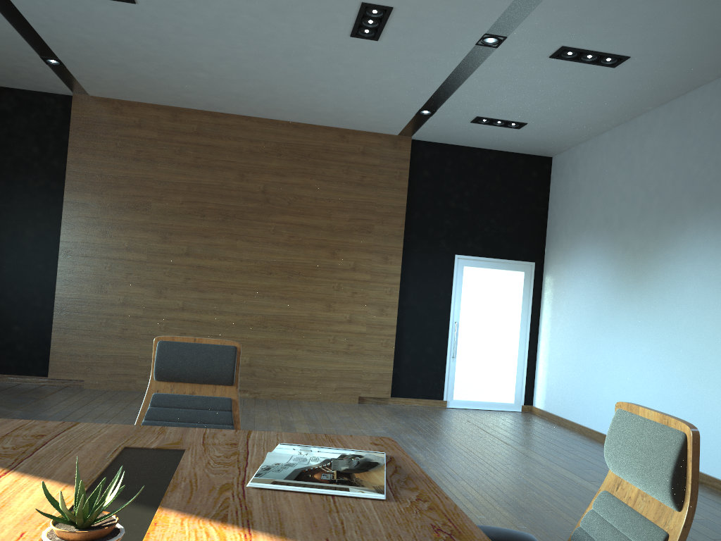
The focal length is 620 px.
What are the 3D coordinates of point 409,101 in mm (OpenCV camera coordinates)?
(562, -2268, 7164)

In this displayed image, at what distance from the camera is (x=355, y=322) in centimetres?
849

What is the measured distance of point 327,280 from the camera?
27.7 feet

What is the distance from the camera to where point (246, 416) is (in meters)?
6.94

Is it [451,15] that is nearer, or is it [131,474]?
[131,474]

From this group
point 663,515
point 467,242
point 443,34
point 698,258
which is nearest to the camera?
point 663,515

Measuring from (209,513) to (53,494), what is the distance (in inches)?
16.0

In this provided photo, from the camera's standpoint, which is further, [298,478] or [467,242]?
[467,242]

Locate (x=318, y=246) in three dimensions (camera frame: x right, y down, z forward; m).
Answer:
(-0.57, -0.71, 8.41)

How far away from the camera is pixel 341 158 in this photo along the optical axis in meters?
8.45

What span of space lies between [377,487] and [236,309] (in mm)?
6659

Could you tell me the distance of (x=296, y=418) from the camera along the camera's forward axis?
7059 millimetres

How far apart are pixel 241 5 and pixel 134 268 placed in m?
4.03

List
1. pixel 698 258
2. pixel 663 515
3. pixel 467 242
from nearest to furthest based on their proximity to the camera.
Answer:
pixel 663 515
pixel 698 258
pixel 467 242

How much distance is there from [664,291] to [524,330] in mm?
2825

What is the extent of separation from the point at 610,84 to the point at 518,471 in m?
3.86

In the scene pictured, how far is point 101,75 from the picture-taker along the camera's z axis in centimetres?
714

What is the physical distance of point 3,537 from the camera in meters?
1.28

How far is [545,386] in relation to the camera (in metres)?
8.69

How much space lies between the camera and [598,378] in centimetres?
737

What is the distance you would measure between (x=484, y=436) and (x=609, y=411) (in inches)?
58.7

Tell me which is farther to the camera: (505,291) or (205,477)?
(505,291)

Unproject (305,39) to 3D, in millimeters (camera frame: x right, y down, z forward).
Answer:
(-497, -2371, 5685)
